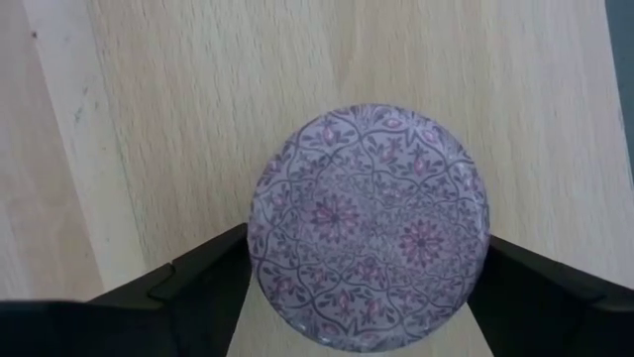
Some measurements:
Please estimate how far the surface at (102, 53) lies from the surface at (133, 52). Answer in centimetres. About 2.1 centimetres, straight-line.
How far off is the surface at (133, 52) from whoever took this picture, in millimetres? I'd say 233 millimetres.
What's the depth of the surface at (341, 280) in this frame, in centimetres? Estimated at 6.5 centimetres.
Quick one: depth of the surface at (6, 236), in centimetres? Roughly 22.2 centimetres.
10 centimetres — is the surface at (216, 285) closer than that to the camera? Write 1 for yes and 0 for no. 1
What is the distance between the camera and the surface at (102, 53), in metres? The surface at (102, 53) sits about 0.230 metres away.
